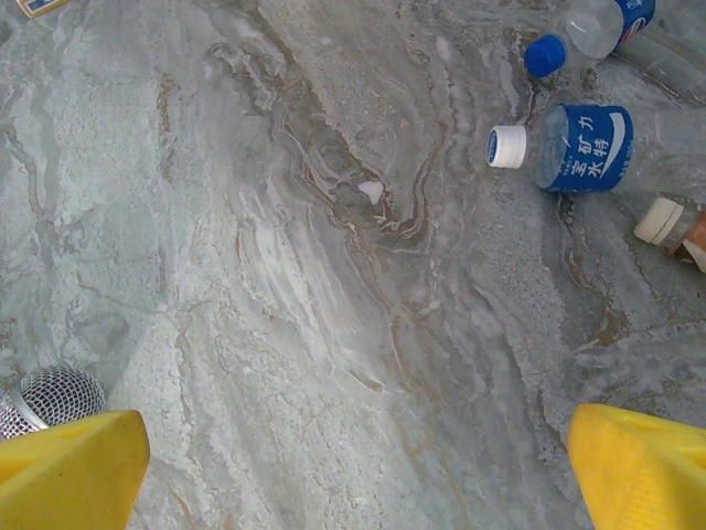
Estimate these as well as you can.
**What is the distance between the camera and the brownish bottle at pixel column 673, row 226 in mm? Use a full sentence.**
The brownish bottle at pixel column 673, row 226 appears at a camera distance of 297 millimetres.

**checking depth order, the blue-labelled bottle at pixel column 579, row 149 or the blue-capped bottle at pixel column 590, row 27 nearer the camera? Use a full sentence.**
Comparing how far the blue-labelled bottle at pixel column 579, row 149 and the blue-capped bottle at pixel column 590, row 27 are from the camera, the nearer is the blue-labelled bottle.

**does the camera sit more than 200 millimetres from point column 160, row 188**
Yes

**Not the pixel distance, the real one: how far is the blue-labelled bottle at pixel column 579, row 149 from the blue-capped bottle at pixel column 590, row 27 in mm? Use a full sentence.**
Between the blue-labelled bottle at pixel column 579, row 149 and the blue-capped bottle at pixel column 590, row 27, the distance is 155 millimetres.

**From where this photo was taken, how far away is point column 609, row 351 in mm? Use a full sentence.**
Along the camera's viewing axis, point column 609, row 351 is 290 millimetres out.

